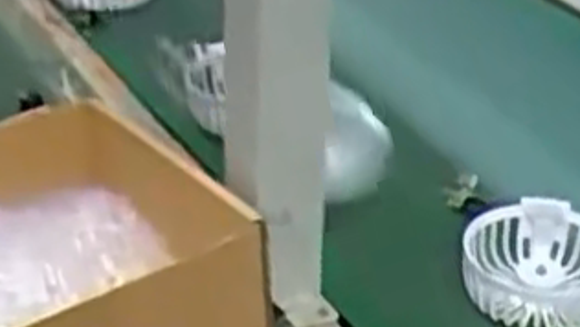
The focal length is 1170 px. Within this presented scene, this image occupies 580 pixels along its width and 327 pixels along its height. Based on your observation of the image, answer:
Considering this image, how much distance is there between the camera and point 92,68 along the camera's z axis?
0.870 m

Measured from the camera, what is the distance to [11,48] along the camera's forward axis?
880 millimetres

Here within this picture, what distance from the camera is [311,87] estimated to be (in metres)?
0.577

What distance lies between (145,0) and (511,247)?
463 millimetres

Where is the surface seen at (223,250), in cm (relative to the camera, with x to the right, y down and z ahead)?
(-3.0, 4.0, 54.4)

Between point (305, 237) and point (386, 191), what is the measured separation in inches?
4.84

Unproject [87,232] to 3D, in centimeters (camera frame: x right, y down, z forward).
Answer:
(-10.6, 3.7, 63.5)

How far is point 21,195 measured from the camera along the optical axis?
0.639 m

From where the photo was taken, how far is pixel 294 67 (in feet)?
1.891

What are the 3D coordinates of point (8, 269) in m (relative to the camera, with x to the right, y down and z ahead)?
(-0.140, 0.053, 0.608)

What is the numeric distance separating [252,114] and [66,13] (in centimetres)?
42.0

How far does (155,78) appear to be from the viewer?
2.682 ft

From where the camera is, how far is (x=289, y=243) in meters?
0.587

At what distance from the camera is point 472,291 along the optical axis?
62.3cm

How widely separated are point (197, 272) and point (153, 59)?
11.28 inches

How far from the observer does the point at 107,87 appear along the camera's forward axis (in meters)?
0.855
